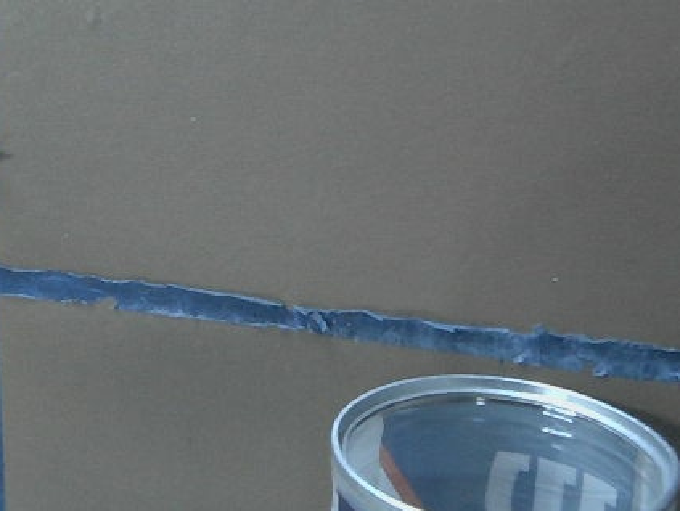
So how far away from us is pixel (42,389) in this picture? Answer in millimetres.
244 millimetres or so.
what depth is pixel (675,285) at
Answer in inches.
Pixel (675,285) sits about 7.2 inches away.
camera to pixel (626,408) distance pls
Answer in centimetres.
Roughly 19.2 centimetres from the viewpoint.
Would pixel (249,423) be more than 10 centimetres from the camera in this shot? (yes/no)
Yes.
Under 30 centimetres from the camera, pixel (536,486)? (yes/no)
Yes.
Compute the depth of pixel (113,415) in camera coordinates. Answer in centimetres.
About 23.8 centimetres.
